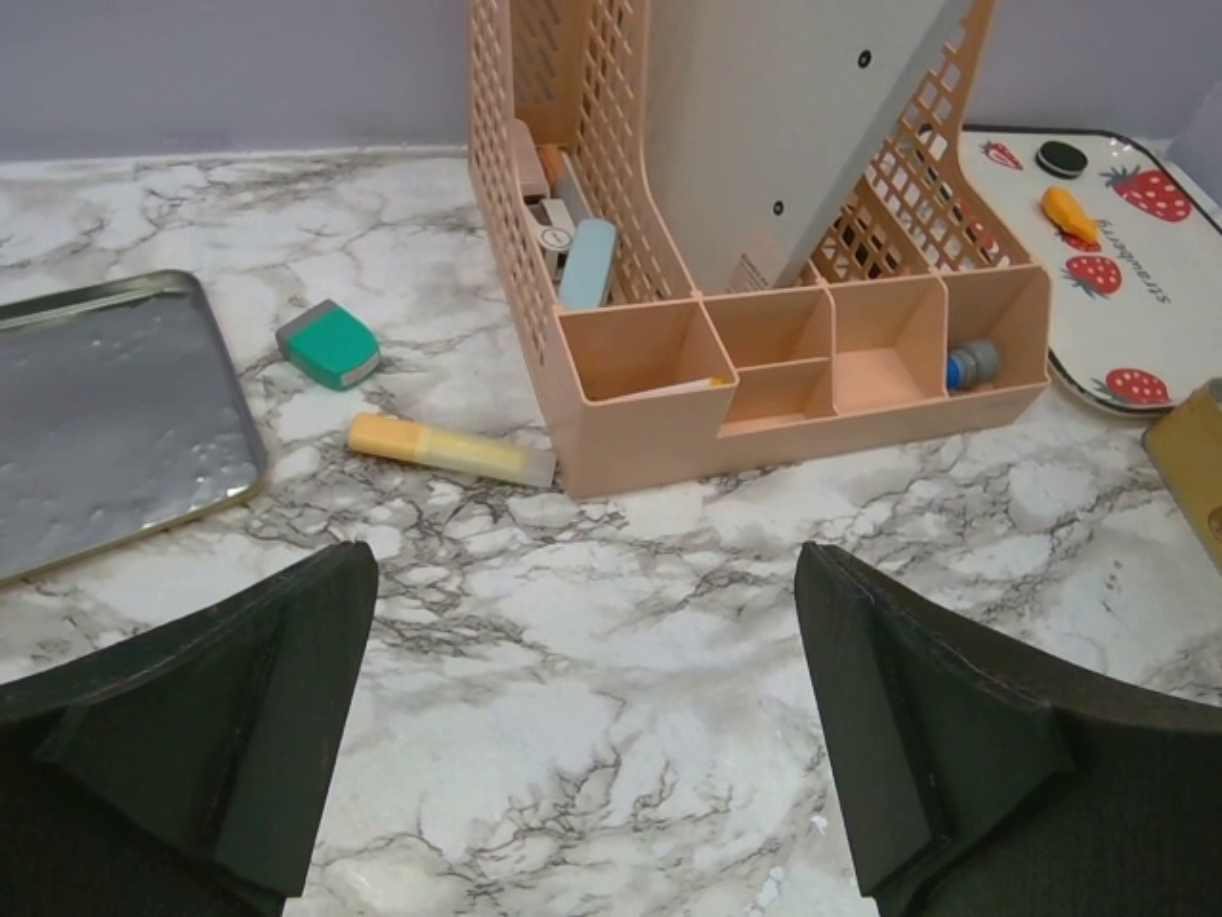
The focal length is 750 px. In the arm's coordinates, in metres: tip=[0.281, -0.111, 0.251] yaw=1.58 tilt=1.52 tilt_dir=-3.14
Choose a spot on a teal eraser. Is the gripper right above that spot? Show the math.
Teal eraser: at (325, 342)
Spot straight below the gripper: (525, 821)
Gap right in the image ~ -0.141 m
Gap up in the image ~ 0.257 m
Image right, in the arm's axes = (cos(yaw), sin(yaw)) = (cos(1.58), sin(1.58)) = (-0.009, 1.000)
Image up, in the arm's axes = (-sin(yaw), cos(yaw)) = (-1.000, -0.009)
Move = gap right * image right + gap up * image up = -0.141 * (-0.009, 1.000) + 0.257 * (-1.000, -0.009) = (-0.256, -0.143) m
New position = tip + move = (0.281, -0.111) + (-0.256, -0.143) = (0.025, -0.254) m
Distance to move = sqrt((-0.256)**2 + (-0.143)**2) = 0.293 m
Lined up (within 0.02 m)? 0.293 >= 0.02, so no
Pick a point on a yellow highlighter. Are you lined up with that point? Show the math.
Yellow highlighter: at (375, 434)
Spot straight below the gripper: (525, 821)
Gap right in the image ~ -0.099 m
Gap up in the image ~ 0.194 m
Image right, in the arm's axes = (cos(yaw), sin(yaw)) = (cos(1.58), sin(1.58)) = (-0.009, 1.000)
Image up, in the arm's axes = (-sin(yaw), cos(yaw)) = (-1.000, -0.009)
Move = gap right * image right + gap up * image up = -0.099 * (-0.009, 1.000) + 0.194 * (-1.000, -0.009) = (-0.193, -0.101) m
New position = tip + move = (0.281, -0.111) + (-0.193, -0.101) = (0.088, -0.212) m
Distance to move = sqrt((-0.193)**2 + (-0.101)**2) = 0.218 m
Lined up (within 0.02 m)? 0.218 >= 0.02, so no
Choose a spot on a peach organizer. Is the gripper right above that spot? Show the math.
Peach organizer: at (846, 392)
Spot straight below the gripper: (525, 821)
Gap right in the image ~ 0.187 m
Gap up in the image ~ 0.253 m
Image right, in the arm's axes = (cos(yaw), sin(yaw)) = (cos(1.58), sin(1.58)) = (-0.009, 1.000)
Image up, in the arm's axes = (-sin(yaw), cos(yaw)) = (-1.000, -0.009)
Move = gap right * image right + gap up * image up = 0.187 * (-0.009, 1.000) + 0.253 * (-1.000, -0.009) = (-0.255, 0.185) m
New position = tip + move = (0.281, -0.111) + (-0.255, 0.185) = (0.026, 0.074) m
Distance to move = sqrt((-0.255)**2 + 0.185**2) = 0.315 m
Lined up (within 0.02 m)? 0.315 >= 0.02, so no
